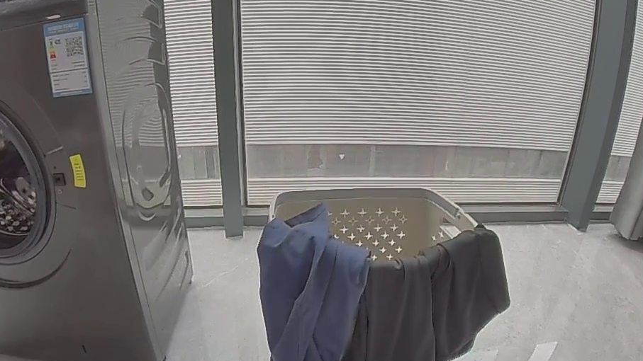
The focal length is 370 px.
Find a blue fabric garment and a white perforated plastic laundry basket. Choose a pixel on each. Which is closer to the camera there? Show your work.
Blue fabric garment: at (306, 298), depth ≈ 54.9 cm
White perforated plastic laundry basket: at (423, 203), depth ≈ 80.7 cm
Compare the depths: 54.9 < 80.7
Closer to the camera: blue fabric garment
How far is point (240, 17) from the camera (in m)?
1.146
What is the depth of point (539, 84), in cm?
123.9
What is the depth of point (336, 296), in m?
0.557
